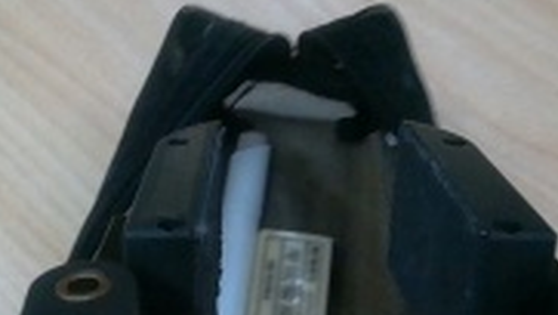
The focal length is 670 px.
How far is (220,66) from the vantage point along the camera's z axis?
0.17m

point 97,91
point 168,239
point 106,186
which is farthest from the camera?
point 97,91

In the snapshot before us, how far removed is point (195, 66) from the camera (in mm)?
169

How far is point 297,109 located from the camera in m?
0.23

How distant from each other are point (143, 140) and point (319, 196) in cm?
8.2

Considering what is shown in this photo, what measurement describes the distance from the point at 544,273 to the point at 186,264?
39 mm

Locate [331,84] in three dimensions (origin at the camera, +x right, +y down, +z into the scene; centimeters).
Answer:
(1.4, -1.9, 18.0)

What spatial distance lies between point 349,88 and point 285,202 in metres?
0.06

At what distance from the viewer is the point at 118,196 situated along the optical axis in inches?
5.66

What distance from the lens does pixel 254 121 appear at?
0.773ft

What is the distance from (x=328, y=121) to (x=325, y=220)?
3.6 centimetres

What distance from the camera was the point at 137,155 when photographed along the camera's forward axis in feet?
0.50

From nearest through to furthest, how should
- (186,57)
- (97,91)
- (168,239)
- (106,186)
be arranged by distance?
(168,239), (106,186), (186,57), (97,91)

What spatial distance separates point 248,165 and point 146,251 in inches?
5.73

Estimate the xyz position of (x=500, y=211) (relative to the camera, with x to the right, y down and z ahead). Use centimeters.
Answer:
(2.5, 0.6, 7.8)

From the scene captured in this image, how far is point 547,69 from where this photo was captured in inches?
9.65

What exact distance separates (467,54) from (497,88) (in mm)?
17

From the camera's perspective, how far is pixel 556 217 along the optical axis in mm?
221

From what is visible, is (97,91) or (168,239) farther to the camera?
(97,91)

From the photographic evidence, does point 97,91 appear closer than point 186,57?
No

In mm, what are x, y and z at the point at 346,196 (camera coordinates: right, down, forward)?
(22, 13, 224)

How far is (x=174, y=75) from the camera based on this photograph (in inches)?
6.64
